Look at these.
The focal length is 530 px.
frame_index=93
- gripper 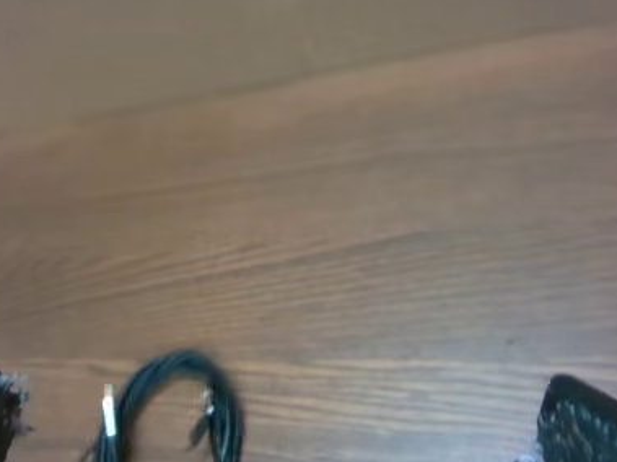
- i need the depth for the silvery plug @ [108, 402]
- About 46 cm.
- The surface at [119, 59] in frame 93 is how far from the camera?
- About 67 cm.
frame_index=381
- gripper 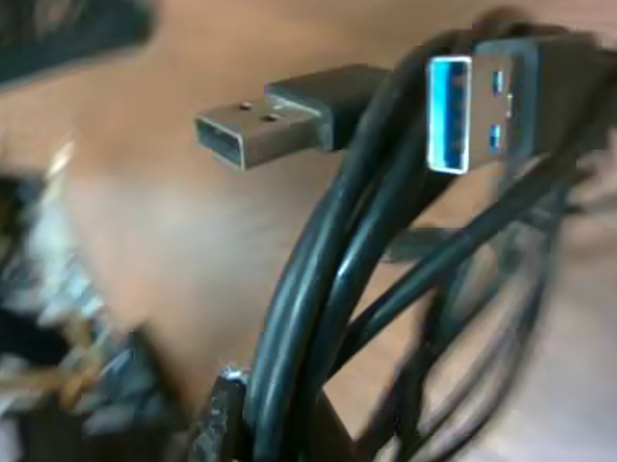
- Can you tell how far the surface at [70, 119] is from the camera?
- About 83 cm.
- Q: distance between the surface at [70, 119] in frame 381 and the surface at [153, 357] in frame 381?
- About 48 cm.
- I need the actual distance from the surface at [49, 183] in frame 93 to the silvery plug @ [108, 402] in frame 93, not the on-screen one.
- About 36 cm.
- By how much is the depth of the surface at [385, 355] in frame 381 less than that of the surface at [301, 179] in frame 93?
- 21 cm.
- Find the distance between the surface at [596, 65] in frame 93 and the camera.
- About 53 cm.
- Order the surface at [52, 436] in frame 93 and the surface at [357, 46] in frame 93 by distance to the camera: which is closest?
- The surface at [52, 436] in frame 93.
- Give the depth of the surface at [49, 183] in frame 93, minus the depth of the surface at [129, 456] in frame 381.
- 26 cm.
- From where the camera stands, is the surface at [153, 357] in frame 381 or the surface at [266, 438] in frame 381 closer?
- The surface at [266, 438] in frame 381.
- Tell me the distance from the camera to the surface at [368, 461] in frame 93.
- About 38 cm.
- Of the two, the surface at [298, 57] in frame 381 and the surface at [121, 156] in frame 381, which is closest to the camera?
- The surface at [298, 57] in frame 381.
